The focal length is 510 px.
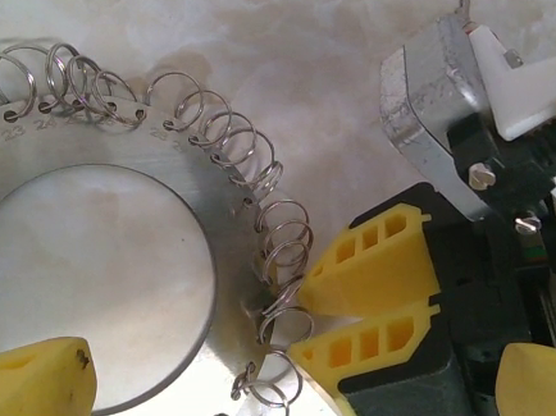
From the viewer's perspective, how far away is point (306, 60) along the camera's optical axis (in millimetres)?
244

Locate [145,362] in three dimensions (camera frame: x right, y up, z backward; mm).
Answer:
(-47, -55, -185)

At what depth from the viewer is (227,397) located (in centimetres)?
19.7

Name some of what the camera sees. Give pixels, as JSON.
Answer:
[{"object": "keyring", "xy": [218, 216]}]

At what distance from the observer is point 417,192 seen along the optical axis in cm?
19.2

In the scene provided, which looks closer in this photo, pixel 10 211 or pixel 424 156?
pixel 424 156

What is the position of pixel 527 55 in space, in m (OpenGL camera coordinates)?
(0.176, 0.107, -0.343)

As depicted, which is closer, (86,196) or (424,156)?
(424,156)

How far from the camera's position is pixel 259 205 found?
0.714 ft

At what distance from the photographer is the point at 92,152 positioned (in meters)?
0.187

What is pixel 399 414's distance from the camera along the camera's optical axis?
15.5 centimetres

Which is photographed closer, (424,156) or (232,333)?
(424,156)

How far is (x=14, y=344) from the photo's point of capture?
16.6cm

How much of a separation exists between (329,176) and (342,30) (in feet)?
0.266

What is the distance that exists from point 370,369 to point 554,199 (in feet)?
0.240

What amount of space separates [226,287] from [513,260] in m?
0.108

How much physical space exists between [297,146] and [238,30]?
60 millimetres

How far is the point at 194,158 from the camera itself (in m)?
0.206
